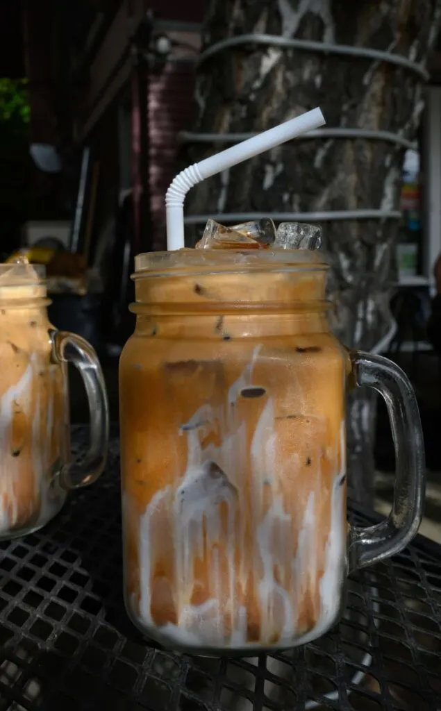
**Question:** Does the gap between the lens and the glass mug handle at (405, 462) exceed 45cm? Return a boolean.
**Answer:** false

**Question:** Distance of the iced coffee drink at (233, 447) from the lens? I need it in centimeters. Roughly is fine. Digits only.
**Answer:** 32

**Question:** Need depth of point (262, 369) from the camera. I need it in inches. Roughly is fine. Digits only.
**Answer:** 13

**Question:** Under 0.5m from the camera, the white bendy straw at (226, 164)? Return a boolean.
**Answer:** true

